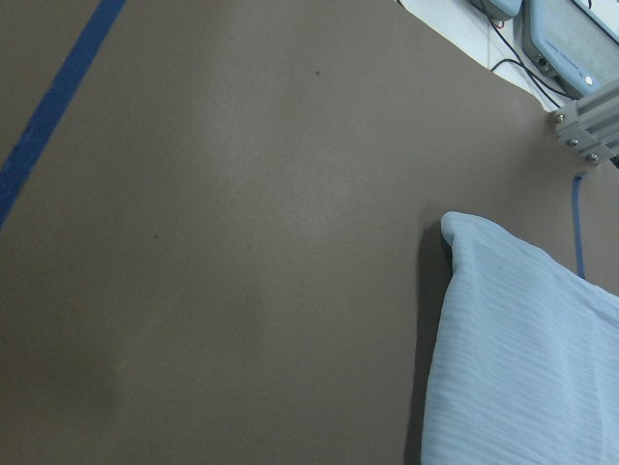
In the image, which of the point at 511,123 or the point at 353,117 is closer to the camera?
the point at 353,117

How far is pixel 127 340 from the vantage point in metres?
0.189

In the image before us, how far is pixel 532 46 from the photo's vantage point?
682 mm

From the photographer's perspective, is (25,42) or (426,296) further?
(426,296)

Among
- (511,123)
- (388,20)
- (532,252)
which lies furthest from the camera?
(511,123)

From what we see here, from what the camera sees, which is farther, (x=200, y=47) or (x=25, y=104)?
(x=200, y=47)

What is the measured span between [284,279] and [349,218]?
0.062m

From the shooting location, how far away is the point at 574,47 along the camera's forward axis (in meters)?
0.733

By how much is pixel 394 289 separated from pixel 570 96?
631mm

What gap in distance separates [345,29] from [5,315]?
276mm

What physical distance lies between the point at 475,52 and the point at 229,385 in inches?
23.15

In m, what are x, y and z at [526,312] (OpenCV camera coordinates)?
(0.149, 0.053, 0.308)

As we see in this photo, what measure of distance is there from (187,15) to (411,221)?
185 millimetres

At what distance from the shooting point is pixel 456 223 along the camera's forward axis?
298mm

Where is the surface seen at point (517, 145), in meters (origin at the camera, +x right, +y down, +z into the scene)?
(0.183, -0.079, 0.396)

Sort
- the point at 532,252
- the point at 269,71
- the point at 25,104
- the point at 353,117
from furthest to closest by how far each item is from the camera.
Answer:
the point at 532,252, the point at 353,117, the point at 269,71, the point at 25,104

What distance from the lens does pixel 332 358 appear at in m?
0.237

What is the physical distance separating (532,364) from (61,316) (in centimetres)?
28.1

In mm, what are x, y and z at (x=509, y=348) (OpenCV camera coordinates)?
(131, 74, 295)

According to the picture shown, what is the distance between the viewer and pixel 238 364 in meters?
0.210

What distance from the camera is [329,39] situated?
312 mm

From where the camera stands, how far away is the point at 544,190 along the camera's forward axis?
1.302ft

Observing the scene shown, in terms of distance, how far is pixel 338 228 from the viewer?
266 mm
